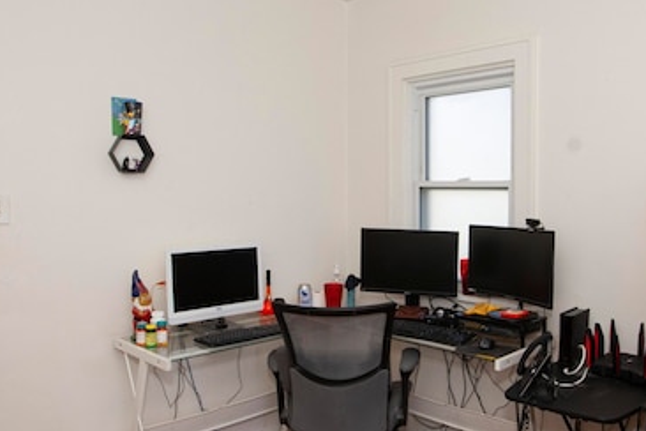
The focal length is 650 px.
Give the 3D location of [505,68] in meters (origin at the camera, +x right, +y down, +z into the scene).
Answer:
(0.91, -0.72, 3.26)

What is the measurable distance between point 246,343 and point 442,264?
107cm

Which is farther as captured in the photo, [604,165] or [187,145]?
[187,145]

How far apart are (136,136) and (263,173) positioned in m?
0.77

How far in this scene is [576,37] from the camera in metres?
2.93

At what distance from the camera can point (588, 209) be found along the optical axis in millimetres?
2868

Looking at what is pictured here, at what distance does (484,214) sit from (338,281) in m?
0.99

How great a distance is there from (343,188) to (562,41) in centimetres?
157

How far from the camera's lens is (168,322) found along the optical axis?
3080mm

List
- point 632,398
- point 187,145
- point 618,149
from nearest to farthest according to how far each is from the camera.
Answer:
point 632,398 < point 618,149 < point 187,145

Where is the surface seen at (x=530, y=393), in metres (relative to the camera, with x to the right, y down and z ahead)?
(0.79, 0.67, 2.39)

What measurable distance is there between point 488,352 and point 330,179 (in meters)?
1.63

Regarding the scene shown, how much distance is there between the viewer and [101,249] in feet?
10.1

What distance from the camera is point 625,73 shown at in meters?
2.76

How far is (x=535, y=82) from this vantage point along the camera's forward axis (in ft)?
10.1

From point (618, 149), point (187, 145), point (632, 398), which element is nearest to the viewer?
point (632, 398)

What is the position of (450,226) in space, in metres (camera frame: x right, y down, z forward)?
(0.73, 0.07, 3.69)

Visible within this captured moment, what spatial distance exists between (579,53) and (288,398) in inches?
79.8

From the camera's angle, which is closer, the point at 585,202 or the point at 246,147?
the point at 585,202

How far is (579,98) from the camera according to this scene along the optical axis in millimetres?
2912

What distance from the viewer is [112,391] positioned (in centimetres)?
310

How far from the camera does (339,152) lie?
4048 millimetres

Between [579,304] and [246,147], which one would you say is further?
[246,147]
